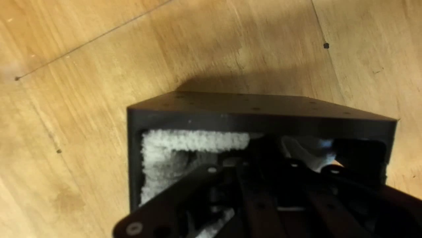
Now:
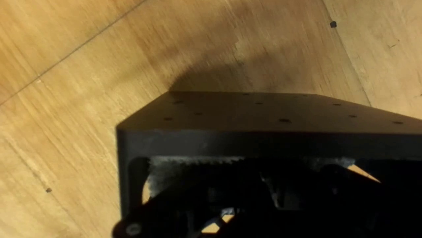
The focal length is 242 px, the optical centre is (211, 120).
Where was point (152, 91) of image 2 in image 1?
[161, 79]
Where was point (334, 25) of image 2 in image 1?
[327, 47]
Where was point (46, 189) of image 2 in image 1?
[57, 150]
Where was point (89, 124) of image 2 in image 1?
[103, 100]
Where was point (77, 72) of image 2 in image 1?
[101, 54]
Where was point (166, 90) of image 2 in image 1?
[174, 81]
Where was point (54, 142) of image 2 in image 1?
[71, 111]
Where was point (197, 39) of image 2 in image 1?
[206, 41]
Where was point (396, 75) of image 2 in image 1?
[377, 98]
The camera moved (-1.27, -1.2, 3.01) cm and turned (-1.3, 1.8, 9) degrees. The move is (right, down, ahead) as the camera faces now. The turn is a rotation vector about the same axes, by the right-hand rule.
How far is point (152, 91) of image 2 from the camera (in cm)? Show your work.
In image 1: (161, 79)
Lens distortion: small
With the camera's turn undone = (161, 79) rotated by (1.3, -1.8, -9) degrees = (147, 82)
Parallax in y = 82 - 91 = -9 px, too small to triangulate
Depth by eye ≈ 21.5 cm
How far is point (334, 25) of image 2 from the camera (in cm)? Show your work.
In image 1: (327, 47)
Lens distortion: small
With the camera's turn undone = (327, 47) rotated by (1.3, -1.8, -9) degrees = (306, 25)
Parallax in x = 306 - 334 = -28 px
Pixels from centre = 306 - 211 = 95 px
Depth = (focal length * move right - pixels from centre * move ahead) / parallax = (242 * (-1.27) - 95 * 3.01) / (-28) = (-307.34 - 285.95) / (-28) = -593.29 / (-28) = 21.2 cm
